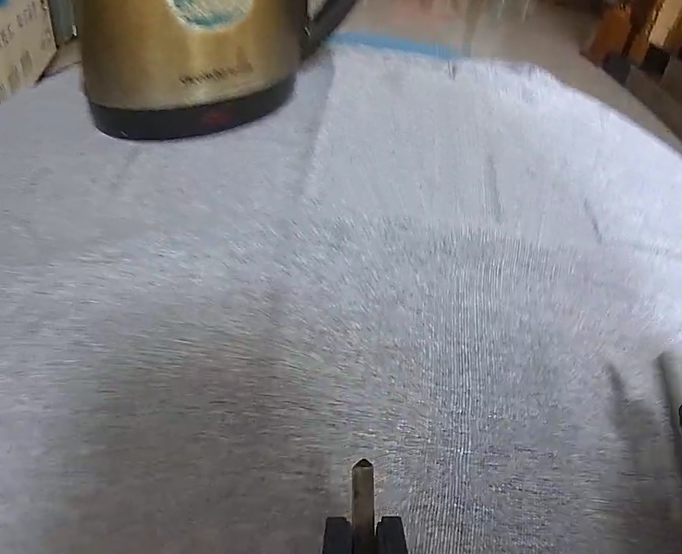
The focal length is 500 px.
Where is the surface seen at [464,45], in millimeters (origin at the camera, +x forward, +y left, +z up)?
(2306, -596, 1211)

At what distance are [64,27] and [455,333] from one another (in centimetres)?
262.1

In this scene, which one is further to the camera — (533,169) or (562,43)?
(562,43)

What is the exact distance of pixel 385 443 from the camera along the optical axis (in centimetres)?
17.7

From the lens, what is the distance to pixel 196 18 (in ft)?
0.849

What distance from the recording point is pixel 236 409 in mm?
181

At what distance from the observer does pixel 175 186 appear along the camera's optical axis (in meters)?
0.273

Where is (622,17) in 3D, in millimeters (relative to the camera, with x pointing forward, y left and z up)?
(2323, -1572, 1645)

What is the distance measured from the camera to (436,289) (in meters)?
0.233

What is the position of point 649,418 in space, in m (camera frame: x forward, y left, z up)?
(0.196, -0.145, -0.058)

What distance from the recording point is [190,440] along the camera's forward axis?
0.559 feet

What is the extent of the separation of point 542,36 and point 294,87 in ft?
10.083

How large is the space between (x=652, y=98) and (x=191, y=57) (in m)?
2.724

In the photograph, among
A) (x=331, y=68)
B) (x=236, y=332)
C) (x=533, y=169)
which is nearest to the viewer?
(x=236, y=332)

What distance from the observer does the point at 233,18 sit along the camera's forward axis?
268mm

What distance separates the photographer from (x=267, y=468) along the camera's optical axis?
0.544ft

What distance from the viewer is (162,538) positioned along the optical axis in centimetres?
14.4

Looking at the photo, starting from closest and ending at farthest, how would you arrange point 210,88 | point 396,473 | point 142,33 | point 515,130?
1. point 396,473
2. point 142,33
3. point 210,88
4. point 515,130

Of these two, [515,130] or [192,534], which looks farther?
[515,130]

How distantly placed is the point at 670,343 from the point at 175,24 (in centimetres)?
32.9

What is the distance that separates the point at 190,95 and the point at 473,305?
209 mm

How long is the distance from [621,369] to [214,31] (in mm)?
287

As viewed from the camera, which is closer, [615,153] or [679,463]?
[679,463]
